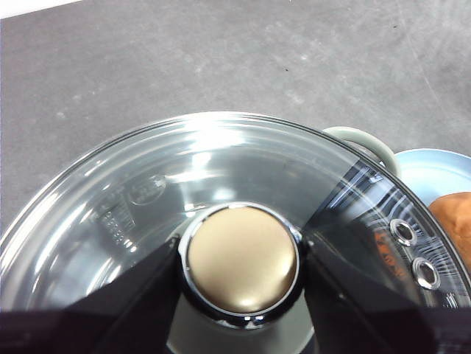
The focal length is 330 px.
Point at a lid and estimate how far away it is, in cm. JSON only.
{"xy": [251, 187], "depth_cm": 23.1}
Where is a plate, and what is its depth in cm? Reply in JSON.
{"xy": [434, 172], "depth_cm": 38.8}
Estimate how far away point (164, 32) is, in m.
0.50
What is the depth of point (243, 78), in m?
0.46
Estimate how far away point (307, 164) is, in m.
0.22
